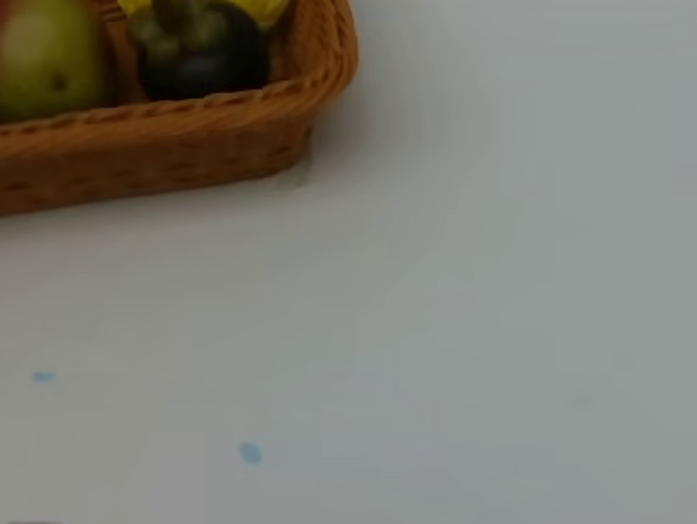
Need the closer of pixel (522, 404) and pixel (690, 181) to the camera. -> pixel (522, 404)
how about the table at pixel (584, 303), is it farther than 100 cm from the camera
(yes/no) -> no
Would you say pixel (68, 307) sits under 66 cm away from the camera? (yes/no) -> yes
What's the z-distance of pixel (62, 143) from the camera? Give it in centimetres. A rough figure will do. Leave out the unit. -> 50
